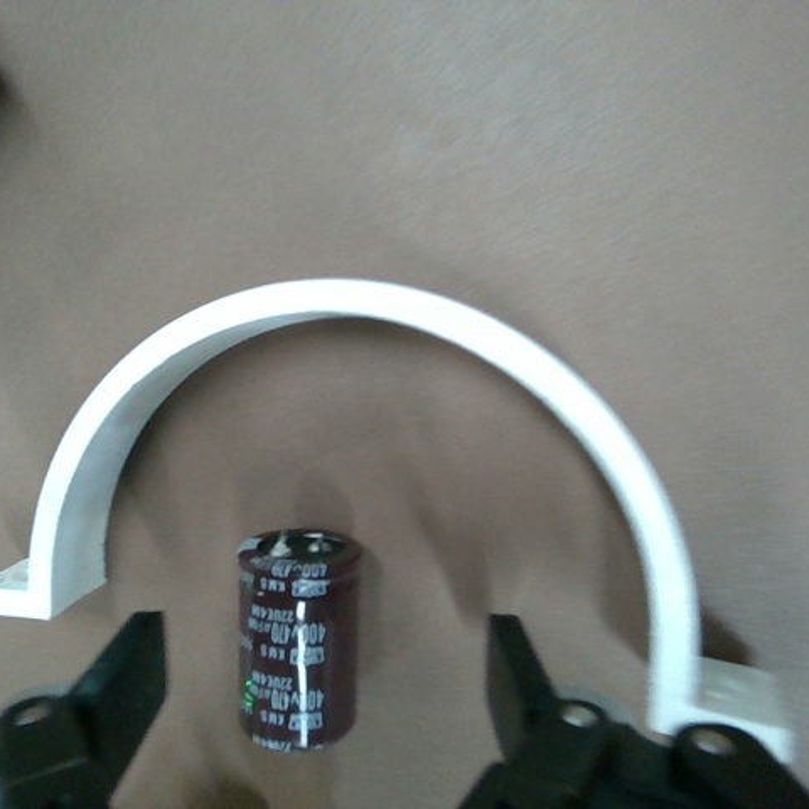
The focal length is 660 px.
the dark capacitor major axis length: 5.1 cm.
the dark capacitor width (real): 2.7 cm.
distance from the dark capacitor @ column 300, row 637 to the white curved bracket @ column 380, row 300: 7.7 cm.
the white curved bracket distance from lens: 14.0 cm.
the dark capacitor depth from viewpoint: 14.7 cm.
